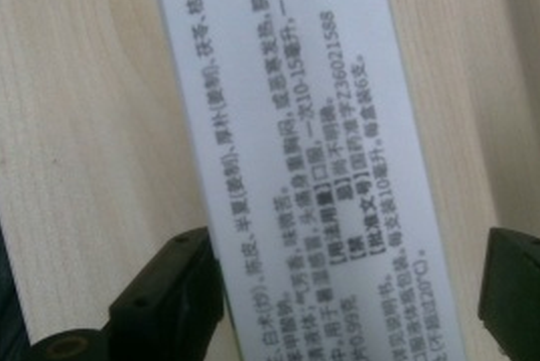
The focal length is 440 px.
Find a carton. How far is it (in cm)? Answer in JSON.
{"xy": [309, 234], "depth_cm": 5.0}
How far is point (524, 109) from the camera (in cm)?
15.2
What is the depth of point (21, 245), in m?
0.14
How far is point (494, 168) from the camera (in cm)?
15.2
